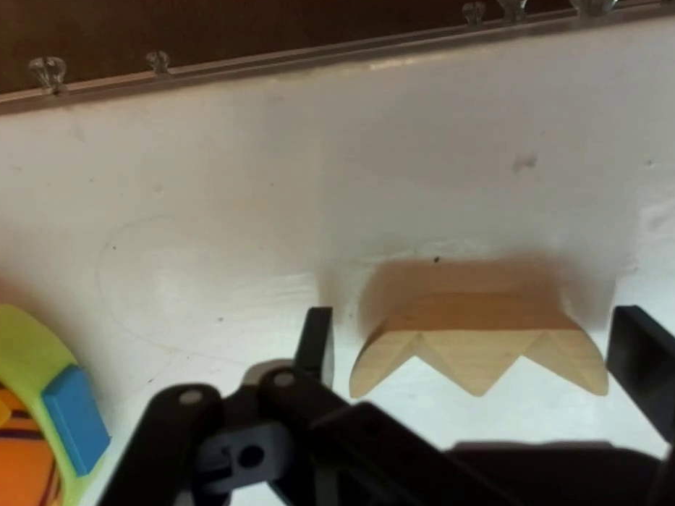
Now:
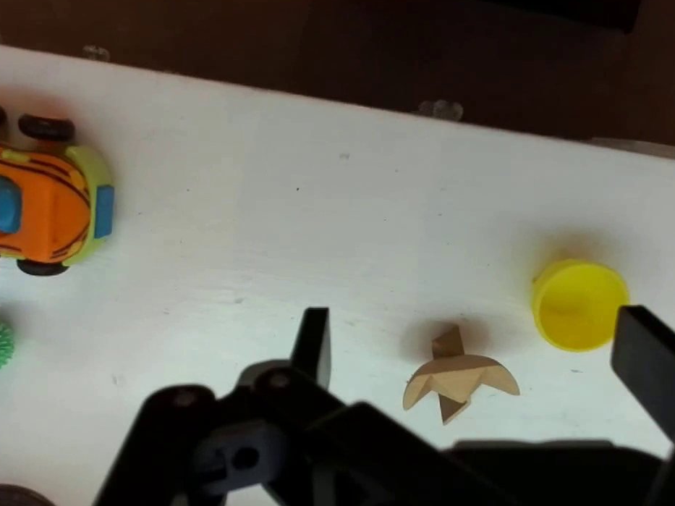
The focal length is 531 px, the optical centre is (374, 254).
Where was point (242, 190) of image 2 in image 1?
[320, 292]
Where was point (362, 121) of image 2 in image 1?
[547, 78]
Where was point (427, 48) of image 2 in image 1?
out of view
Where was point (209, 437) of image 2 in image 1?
on the gripper
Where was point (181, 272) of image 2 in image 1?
hidden
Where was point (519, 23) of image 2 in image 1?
out of view
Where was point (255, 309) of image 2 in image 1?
hidden
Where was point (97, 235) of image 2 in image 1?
[79, 467]
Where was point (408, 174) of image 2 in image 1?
[674, 167]
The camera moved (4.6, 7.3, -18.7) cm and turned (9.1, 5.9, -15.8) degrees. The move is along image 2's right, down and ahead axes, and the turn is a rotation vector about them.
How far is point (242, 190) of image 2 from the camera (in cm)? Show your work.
In image 1: (320, 292)
Lens distortion: small
Without the rotation = (320, 292) rotated by (-9.1, -5.9, 15.8) degrees = (242, 354)
Shift in y = 354 - 190 = 164 px
Pixels from centre = 354 - 254 = 100 px
Depth = (focal length * move down - pixels from centre * move ahead) / shift = (531 * 7.3 - 100 * (-18.7)) / 164 = (3876.3 - (-1870)) / 164 = 5746.3 / 164 = 35.0 cm
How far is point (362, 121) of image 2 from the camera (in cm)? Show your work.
In image 1: (547, 78)
Lens distortion: small
Without the rotation = (547, 78) rotated by (-9.1, -5.9, 15.8) degrees = (512, 213)
Shift in x = 512 - 362 = 150 px
Pixels from centre = 512 - 374 = 138 px
Depth = (focal length * move right - pixels from centre * move ahead) / shift = (531 * 4.6 - 138 * (-18.7)) / 150 = (2442.6 - (-2580.6)) / 150 = 5023.2 / 150 = 33.5 cm
